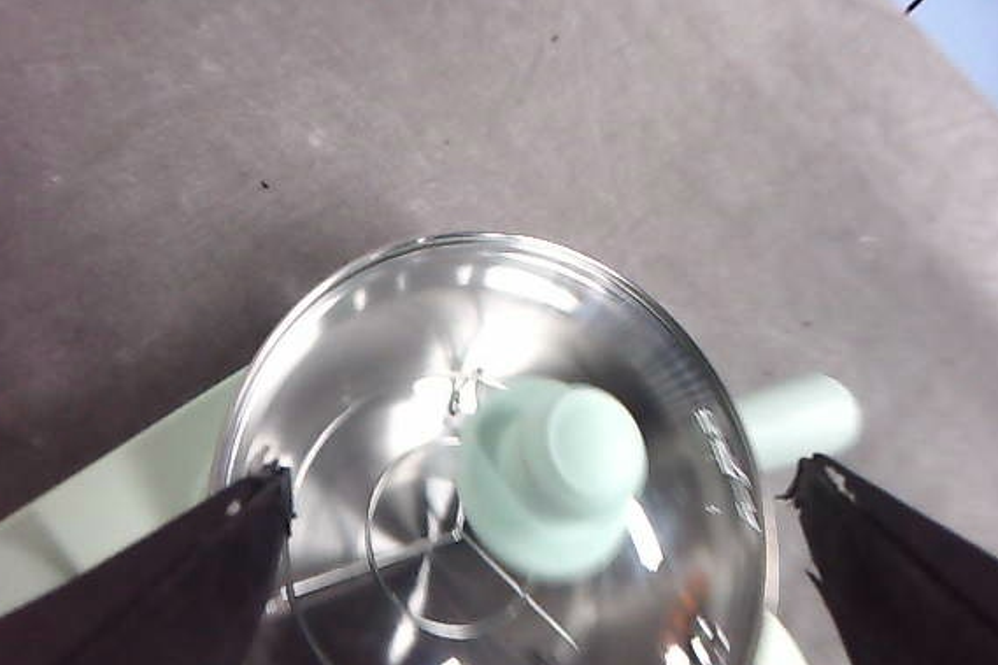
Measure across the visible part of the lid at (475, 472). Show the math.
Physical size ≈ 15.3 cm
Endpoints: (213, 472), (753, 472)
Size in the image = 753 - 213 = 540 px
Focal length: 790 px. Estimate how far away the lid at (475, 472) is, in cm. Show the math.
Distance = focal length · physical size / size in the image = 790 · 15.3 / 540 = 22.4 cm
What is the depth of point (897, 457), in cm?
47.6
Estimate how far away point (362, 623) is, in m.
0.207
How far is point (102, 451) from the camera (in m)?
0.308
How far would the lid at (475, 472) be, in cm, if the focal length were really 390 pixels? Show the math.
Distance = focal length · physical size / size in the image = 390 · 15.3 / 540 = 11.1 cm
